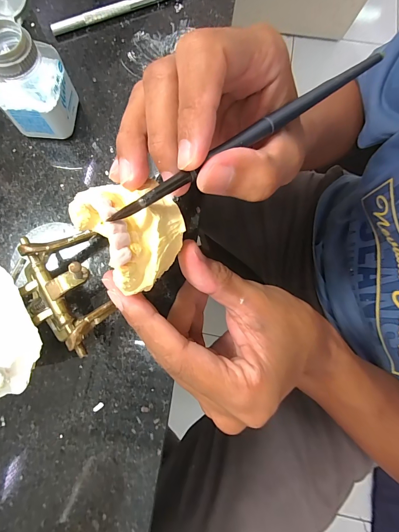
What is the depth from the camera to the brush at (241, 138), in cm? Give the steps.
Edge pixels: (111, 220), (383, 57)
True size parallel to the image plane ≈ 14.6 cm
Size in the image = sqrt((383 - 111)^2 + (220 - 57)^2) = 317 px
Focal length ≈ 290 px
Distance = focal length * true size / size in the image = 290 * 14.6 / 317 = 13.4 cm
